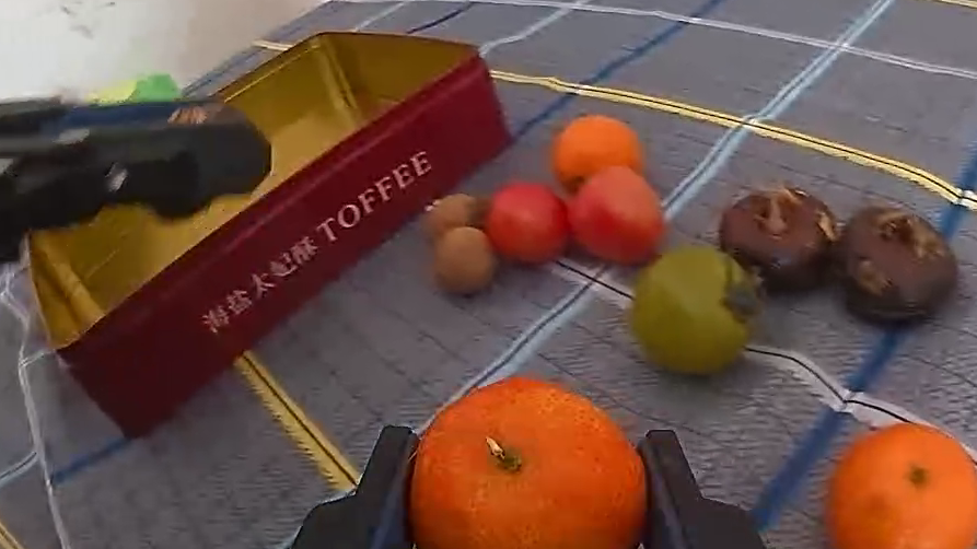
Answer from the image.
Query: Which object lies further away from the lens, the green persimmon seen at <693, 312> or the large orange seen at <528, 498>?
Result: The green persimmon.
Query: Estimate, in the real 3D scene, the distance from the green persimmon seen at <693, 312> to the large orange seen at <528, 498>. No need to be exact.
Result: 10 centimeters.
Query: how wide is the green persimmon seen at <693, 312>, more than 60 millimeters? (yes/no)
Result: No.
